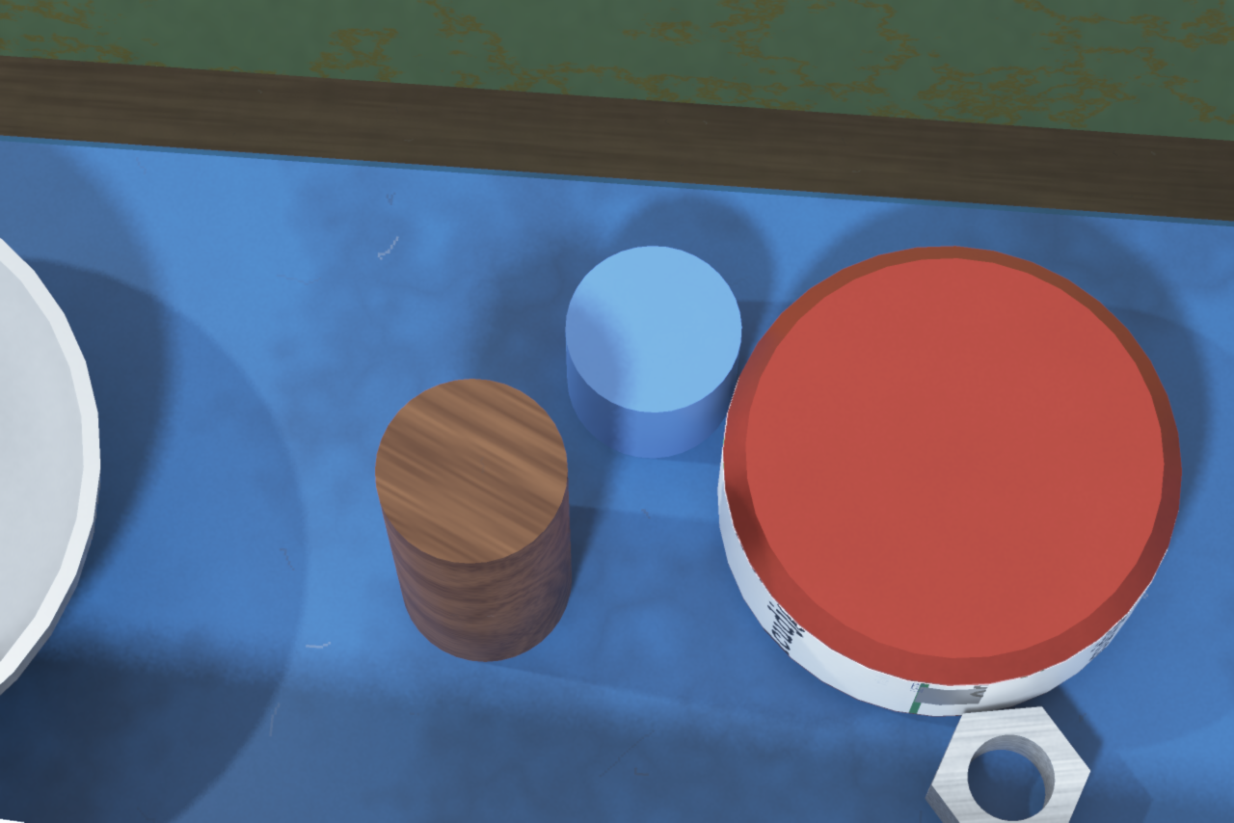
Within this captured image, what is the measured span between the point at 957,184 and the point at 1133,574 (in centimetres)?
89.0

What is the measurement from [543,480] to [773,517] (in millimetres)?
56

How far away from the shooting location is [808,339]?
1.944ft

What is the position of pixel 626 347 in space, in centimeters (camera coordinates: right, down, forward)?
(0.2, -1.2, 59.7)

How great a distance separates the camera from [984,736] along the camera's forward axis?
1.940 feet

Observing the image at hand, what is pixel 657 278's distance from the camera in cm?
60.2

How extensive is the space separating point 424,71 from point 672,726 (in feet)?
2.900

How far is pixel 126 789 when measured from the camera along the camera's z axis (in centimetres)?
60.2

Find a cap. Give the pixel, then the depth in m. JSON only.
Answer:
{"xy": [652, 351], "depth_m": 0.597}

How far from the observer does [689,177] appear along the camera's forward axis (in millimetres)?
1458

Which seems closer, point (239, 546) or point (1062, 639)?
point (1062, 639)

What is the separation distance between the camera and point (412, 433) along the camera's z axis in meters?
0.547

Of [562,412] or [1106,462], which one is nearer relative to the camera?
[1106,462]

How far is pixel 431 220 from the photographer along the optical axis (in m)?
0.637

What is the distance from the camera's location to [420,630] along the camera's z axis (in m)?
0.609

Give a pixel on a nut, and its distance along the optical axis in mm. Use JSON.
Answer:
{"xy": [1017, 737], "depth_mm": 593}

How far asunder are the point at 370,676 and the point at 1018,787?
0.125m

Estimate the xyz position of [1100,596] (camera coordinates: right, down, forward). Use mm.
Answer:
(88, 33, 578)
